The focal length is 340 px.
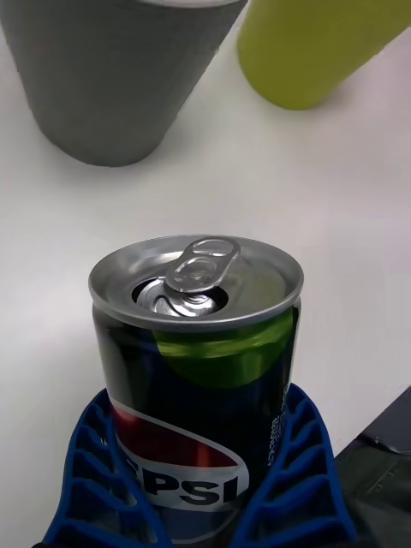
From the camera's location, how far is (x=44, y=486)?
12.07 inches

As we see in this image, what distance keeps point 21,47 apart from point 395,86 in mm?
606

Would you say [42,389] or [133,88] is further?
[42,389]

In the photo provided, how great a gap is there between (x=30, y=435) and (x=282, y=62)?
50.5 cm

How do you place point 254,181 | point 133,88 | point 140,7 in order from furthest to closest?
point 254,181, point 133,88, point 140,7

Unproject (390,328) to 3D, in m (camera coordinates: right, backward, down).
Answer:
(0.272, -0.486, 0.077)

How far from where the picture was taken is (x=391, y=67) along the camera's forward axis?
0.597 meters

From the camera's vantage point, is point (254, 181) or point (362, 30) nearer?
point (362, 30)

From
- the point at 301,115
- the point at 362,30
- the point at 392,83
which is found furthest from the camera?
the point at 392,83

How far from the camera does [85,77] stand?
0.250 metres

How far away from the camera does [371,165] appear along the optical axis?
20.96 inches

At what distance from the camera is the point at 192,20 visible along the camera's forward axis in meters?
0.208

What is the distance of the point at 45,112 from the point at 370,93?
521 mm

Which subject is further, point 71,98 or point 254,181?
point 254,181

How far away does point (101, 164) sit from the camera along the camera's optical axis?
1.238 feet

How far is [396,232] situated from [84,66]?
0.487 metres

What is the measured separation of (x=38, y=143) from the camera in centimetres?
36.0

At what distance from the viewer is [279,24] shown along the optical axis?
15.33 inches

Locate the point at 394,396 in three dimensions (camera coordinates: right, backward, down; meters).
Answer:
(0.266, -0.467, 0.169)

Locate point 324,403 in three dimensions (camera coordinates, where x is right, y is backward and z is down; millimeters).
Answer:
(154, -427, 163)

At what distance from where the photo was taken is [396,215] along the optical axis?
53.1cm

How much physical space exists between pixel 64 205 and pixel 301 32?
0.329m

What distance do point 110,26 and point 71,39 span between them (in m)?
0.033
